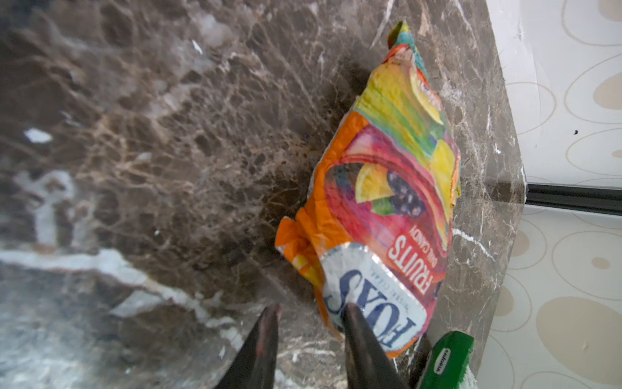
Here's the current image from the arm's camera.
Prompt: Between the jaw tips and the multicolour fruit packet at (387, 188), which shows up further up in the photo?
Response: The multicolour fruit packet at (387, 188)

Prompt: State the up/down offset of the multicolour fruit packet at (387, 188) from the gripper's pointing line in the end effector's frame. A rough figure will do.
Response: Up: 0.05 m

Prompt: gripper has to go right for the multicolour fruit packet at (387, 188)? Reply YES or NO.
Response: YES

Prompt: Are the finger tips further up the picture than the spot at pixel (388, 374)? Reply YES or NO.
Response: YES

